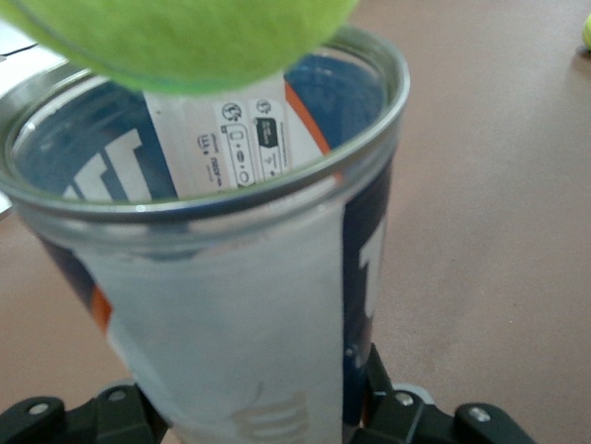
Can you tell how far the ball at (174,31) is from the camera?
A. 7.5 cm B. 13.9 cm
=> A
Can you tell how far the can at (244,313) is from the camera?
A. 7.4 cm B. 15.4 cm C. 3.6 cm
=> A
Can you tell how far the spot at (356,112) is from the camera?
A. 5.9 cm B. 12.1 cm C. 24.6 cm
=> B
Can you tell how far the spot at (492,110) is from the camera?
A. 44.8 cm B. 16.4 cm C. 27.1 cm
=> A
Can you tell how far the spot at (228,32) is from the camera?
A. 1.7 cm B. 3.7 cm C. 8.0 cm D. 17.2 cm
=> C
Can you tell how far the spot at (212,436) is from the camera?
A. 10.5 cm B. 7.0 cm
=> A
Which one is deeper in the image, the spot at (534,298) or the spot at (179,385)?
A. the spot at (179,385) B. the spot at (534,298)
=> B
Where along the depth axis is the spot at (222,147), counting from the camera?
A. 9.1 cm B. 14.5 cm C. 5.7 cm D. 23.1 cm
=> B
